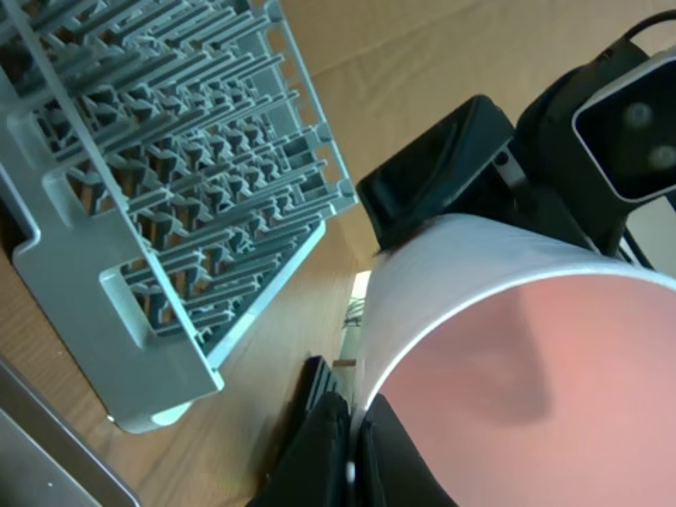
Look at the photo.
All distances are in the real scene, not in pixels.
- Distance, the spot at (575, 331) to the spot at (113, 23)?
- approximately 45.4 centimetres
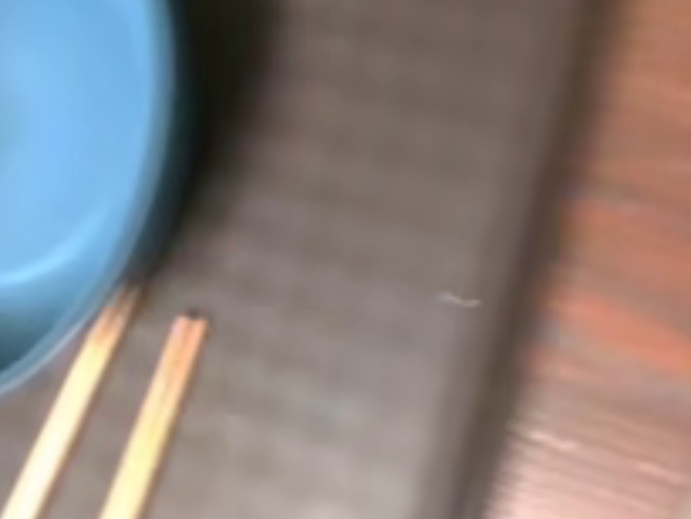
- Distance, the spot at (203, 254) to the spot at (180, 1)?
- approximately 8.6 centimetres
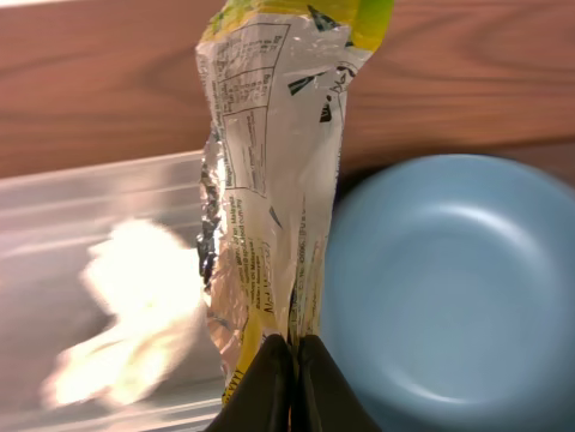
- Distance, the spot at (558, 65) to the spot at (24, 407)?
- approximately 49.7 centimetres
